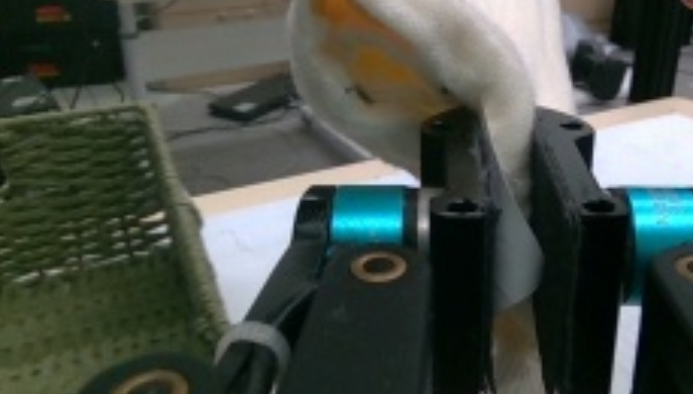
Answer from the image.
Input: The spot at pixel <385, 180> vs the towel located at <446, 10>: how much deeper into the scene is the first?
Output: 50.0cm
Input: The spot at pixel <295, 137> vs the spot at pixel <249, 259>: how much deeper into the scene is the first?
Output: 187.4cm
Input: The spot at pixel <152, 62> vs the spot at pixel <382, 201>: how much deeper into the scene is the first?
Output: 190.0cm
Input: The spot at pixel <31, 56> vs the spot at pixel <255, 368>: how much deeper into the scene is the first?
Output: 271.4cm
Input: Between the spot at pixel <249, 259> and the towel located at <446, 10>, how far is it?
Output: 41.2cm
